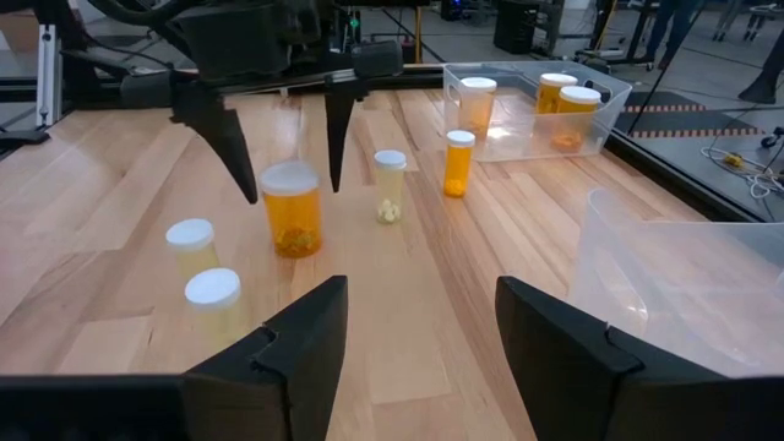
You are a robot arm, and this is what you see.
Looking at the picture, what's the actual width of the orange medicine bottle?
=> 4.1 centimetres.
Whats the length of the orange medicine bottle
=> 7.7 centimetres.
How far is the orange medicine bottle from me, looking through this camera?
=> 30.0 centimetres.
